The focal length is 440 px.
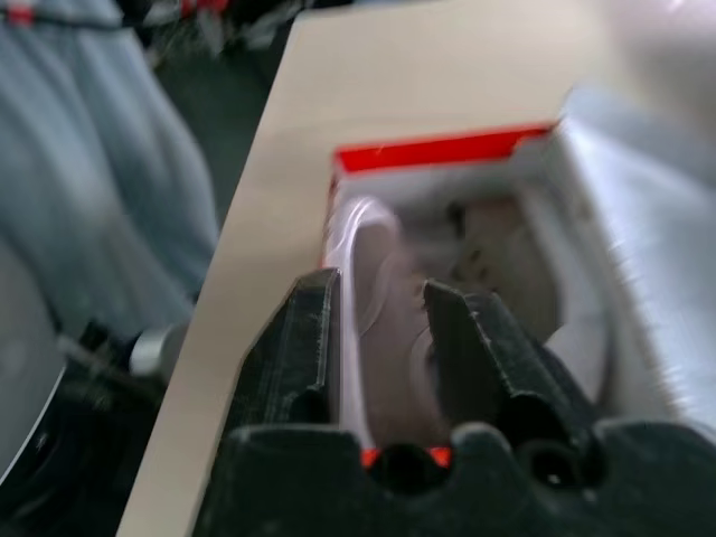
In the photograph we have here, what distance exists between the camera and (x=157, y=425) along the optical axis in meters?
0.24

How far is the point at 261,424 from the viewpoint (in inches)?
2.55

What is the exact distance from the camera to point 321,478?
0.06 metres

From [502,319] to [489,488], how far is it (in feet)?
0.10

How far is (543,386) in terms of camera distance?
0.219 feet

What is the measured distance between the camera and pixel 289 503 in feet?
0.17

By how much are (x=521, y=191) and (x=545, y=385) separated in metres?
0.16

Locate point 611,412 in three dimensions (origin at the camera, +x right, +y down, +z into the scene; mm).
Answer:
(81, 45, 138)

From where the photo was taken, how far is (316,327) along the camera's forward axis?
7.2cm

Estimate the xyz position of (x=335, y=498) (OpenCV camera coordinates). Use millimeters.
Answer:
(-2, 27, 52)

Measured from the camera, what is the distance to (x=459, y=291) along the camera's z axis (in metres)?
0.08

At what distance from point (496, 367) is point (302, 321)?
1.23 inches

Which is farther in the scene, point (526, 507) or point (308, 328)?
point (308, 328)

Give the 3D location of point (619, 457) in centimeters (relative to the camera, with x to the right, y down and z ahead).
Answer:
(3.5, 2.5, 5.7)

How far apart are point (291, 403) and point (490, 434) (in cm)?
2.9

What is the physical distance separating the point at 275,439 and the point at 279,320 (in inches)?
0.79

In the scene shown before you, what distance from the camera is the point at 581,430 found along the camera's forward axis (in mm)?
65

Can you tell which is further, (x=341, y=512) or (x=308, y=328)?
(x=308, y=328)

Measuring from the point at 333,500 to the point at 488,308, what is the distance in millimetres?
42

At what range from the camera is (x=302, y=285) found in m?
0.09
